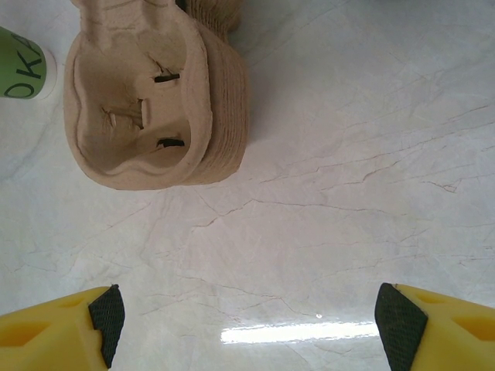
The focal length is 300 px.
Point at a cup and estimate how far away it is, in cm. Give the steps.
Pixel: (28, 67)
Edges: (28, 39), (28, 98)
Span in pixels = 98 - 39 = 59 px
Physical span ≈ 6.2 cm
Distance from the camera = focal length · physical span / span in pixels = 300 · 6.2 / 59 = 31.5 cm
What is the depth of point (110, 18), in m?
0.179
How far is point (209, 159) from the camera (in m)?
0.177
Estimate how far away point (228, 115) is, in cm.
18.4
